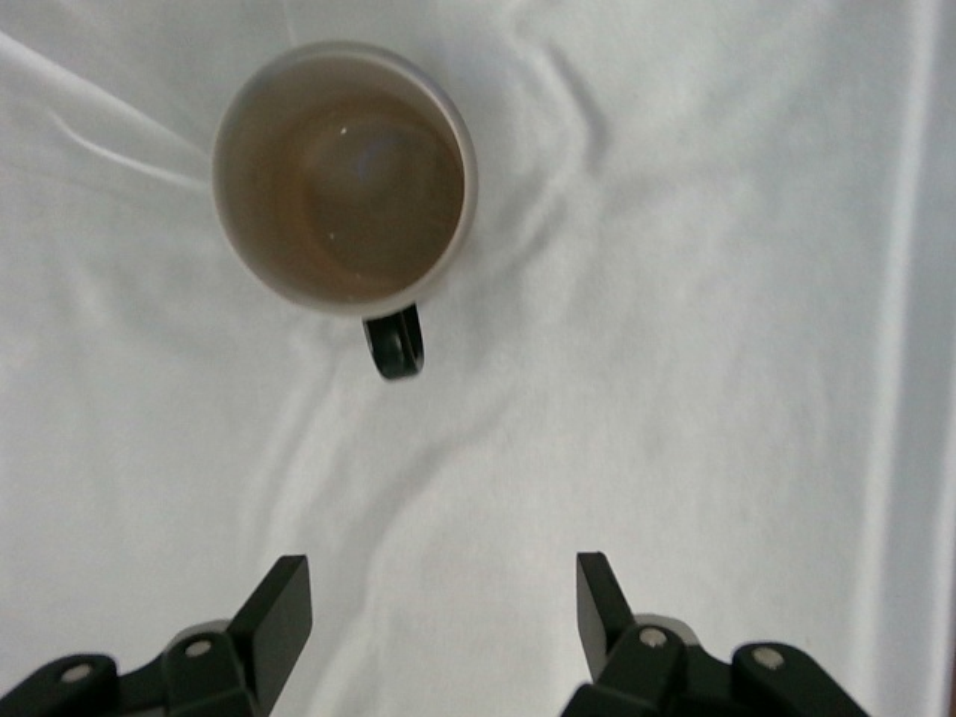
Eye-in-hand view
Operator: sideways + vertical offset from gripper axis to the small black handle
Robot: 25 mm to the left and 55 mm up to line up with the small black handle.
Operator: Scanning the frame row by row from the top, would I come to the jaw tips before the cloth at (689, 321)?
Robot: Nope.
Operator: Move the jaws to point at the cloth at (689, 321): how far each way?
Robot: That's 119 mm to the right and 64 mm up.
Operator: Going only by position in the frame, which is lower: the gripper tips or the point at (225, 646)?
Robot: In the frame, the point at (225, 646) appears lower than the gripper tips.
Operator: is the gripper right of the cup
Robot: Yep
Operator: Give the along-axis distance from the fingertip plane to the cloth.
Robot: Estimated 140 mm.
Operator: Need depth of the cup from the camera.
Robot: Around 278 mm.
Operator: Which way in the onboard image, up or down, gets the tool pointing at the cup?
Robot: Nudge it up.
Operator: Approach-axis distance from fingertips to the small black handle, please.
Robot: Approx. 94 mm.
